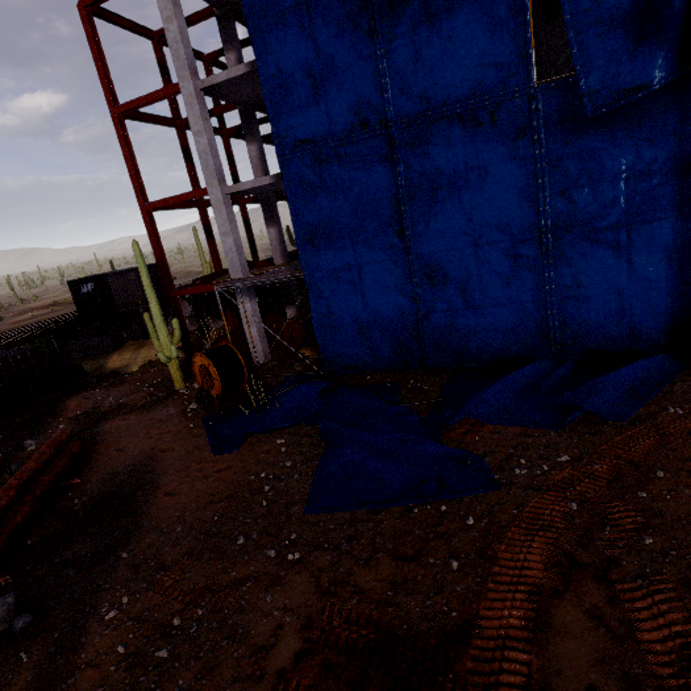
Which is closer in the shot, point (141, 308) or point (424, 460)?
point (424, 460)

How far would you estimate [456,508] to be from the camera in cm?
816

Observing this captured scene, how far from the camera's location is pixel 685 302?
11.7 metres

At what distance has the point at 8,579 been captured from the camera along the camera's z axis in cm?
869

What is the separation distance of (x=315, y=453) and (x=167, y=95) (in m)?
15.6

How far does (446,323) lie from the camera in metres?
14.1

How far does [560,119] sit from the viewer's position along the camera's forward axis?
438 inches

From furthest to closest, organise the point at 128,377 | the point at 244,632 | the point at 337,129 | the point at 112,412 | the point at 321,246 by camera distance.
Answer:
the point at 128,377 > the point at 112,412 > the point at 321,246 > the point at 337,129 > the point at 244,632

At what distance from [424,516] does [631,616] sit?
3.35 meters

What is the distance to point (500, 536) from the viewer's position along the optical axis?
24.2 feet

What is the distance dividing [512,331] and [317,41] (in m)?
10.8

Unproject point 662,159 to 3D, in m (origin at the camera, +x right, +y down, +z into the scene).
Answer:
(8.26, -4.86, 10.75)

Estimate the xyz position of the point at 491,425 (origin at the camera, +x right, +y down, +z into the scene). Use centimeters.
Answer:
(366, 199, 1065)

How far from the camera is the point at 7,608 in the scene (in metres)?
7.71

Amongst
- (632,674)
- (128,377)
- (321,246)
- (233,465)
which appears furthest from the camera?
(128,377)

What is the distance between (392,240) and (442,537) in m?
9.20

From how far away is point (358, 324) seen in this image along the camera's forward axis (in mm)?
15158

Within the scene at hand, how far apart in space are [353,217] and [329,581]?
1059cm

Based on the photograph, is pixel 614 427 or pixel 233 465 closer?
pixel 614 427

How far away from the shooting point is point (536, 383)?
12.2 m

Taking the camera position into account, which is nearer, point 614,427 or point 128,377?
point 614,427

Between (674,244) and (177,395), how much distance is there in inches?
695

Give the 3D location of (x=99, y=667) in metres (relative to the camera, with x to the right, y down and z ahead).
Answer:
(-3.72, 4.84, 6.59)
